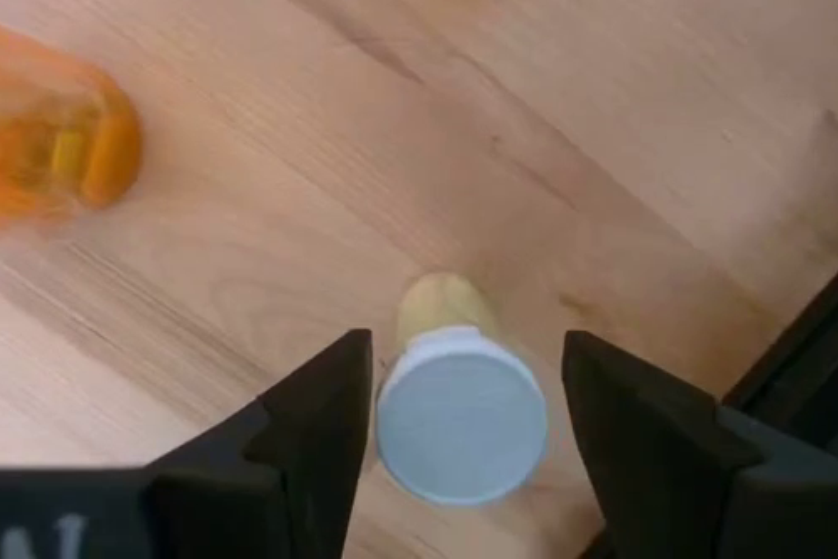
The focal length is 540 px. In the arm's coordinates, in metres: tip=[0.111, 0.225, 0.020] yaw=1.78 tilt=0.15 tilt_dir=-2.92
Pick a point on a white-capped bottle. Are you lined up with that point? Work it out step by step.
White-capped bottle: pixel (459, 417)
Spot straight below the gripper: (475, 350)
Offset right in the image ≈ -0.005 m
Offset up in the image ≈ 0.001 m
Image right, in the arm's axes = (cos(yaw), sin(yaw)) = (cos(1.78), sin(1.78)) = (-0.208, 0.978)
Image up, in the arm's axes = (-sin(yaw), cos(yaw)) = (-0.978, -0.208)
Move = offset right × image right + offset up × image up = -0.005 × (-0.208, 0.978) + 0.001 × (-0.978, -0.208) = (0.000, -0.005) m
New position = tip + move = (0.111, 0.225) + (0.000, -0.005) = (0.111, 0.220) m
Length of the move = √(0.000² + (-0.005)²) = 0.005 m
Lined up (within 0.02 m)? 0.005 < 0.02, so yes
